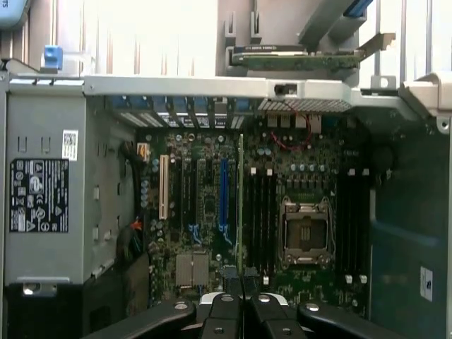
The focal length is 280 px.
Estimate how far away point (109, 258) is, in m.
0.297
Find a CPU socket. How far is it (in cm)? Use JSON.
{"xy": [305, 225], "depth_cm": 38.7}
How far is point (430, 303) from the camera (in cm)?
27.5
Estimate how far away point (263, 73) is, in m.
0.403
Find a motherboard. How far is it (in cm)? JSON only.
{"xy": [267, 198], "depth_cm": 38.7}
